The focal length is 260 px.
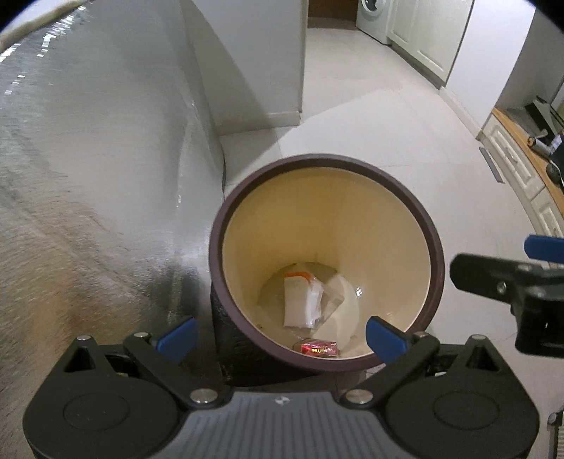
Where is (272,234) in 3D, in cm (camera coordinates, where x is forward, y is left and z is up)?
(38.8, 1.4, 3.5)

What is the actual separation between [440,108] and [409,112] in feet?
0.992

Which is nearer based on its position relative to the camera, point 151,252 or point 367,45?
point 151,252

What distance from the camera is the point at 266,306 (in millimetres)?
490

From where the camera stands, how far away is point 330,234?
430mm

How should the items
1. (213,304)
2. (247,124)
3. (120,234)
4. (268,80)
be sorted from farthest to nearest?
(247,124)
(268,80)
(213,304)
(120,234)

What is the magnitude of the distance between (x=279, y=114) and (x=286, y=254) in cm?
81.1

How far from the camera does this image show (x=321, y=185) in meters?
0.334

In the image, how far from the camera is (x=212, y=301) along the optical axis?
20.38 inches

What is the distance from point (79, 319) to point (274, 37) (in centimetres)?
98.0

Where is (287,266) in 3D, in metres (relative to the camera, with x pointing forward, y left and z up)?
(0.490, -0.010, -0.015)

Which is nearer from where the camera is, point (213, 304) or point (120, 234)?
point (120, 234)

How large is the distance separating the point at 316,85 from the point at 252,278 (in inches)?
50.83

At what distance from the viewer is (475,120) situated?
1057mm

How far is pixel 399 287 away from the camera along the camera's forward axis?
1.088 ft

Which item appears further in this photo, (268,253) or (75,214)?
(268,253)

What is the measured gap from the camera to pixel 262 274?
0.457 metres

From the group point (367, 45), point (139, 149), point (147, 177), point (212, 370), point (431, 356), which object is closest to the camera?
point (431, 356)

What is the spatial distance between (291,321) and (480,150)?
55.67 inches

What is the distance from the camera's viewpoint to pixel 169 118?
0.395m

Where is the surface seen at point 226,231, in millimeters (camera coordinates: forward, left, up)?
(270, 57, 28)

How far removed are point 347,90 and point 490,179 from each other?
2.951 feet

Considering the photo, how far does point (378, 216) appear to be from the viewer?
0.338 meters
